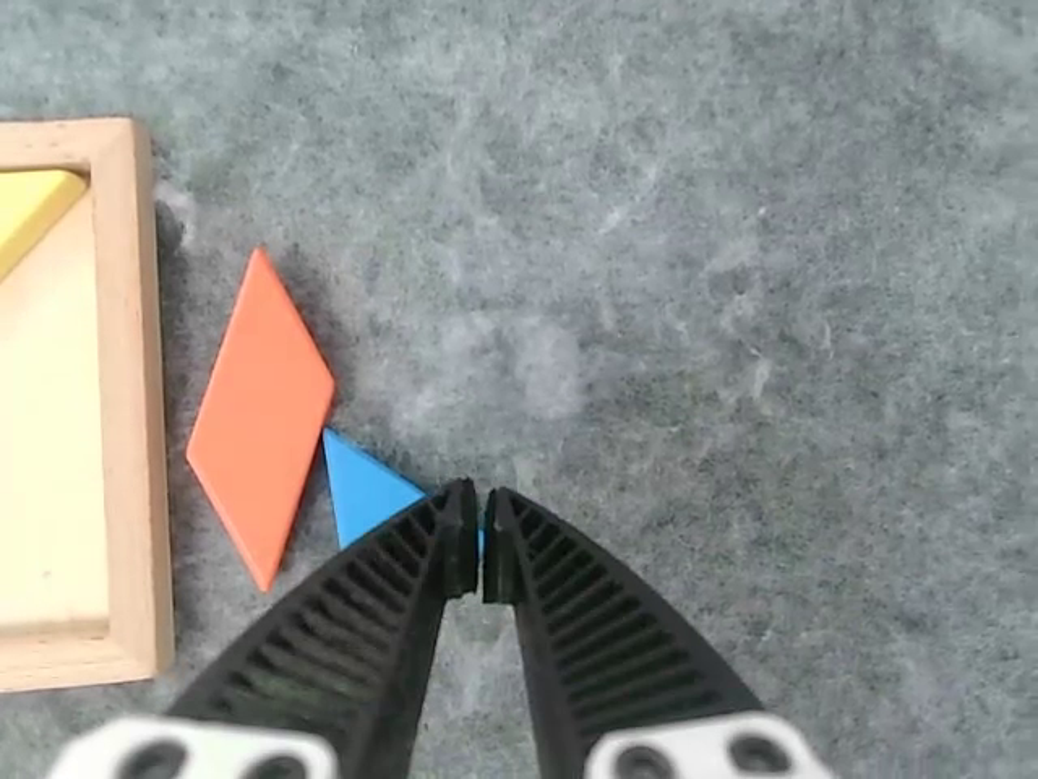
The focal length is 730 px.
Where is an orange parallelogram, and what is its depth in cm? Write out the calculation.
Location: (260, 414)
Edge pixels: (201, 400), (318, 438)
Size in pixels = √((318 − 201)² + (438 − 400)²) = 123 px
True size ≈ 2.6 cm
Distance from the camera = focal length × true size / size in pixels = 730 × 2.6 / 123 = 15.4 cm
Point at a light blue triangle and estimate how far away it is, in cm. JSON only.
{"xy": [367, 484], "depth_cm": 16.2}
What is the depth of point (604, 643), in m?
0.10
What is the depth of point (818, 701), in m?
0.17
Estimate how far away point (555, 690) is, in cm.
8.7
